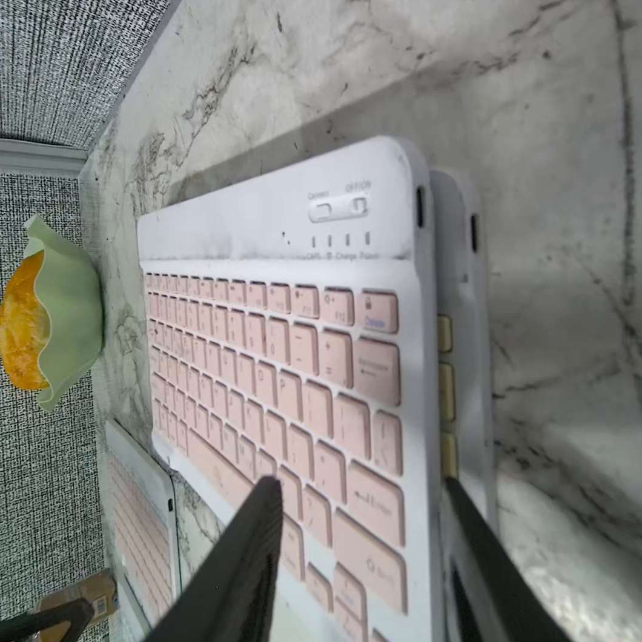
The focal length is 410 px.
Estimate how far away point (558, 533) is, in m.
0.091
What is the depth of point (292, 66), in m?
0.164
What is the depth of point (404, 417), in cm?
9.9
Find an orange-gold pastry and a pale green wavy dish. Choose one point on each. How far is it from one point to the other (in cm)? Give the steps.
Orange-gold pastry: at (24, 323), depth ~ 44.7 cm
Pale green wavy dish: at (68, 297), depth ~ 46.8 cm
Gap across the image ~ 4.2 cm
Depth gap = 46.8 - 44.7 = 2.1 cm
Distance = sqrt(gap across the image**2 + depth gap**2) = sqrt(4.2**2 + 2.1**2) = 4.7 cm
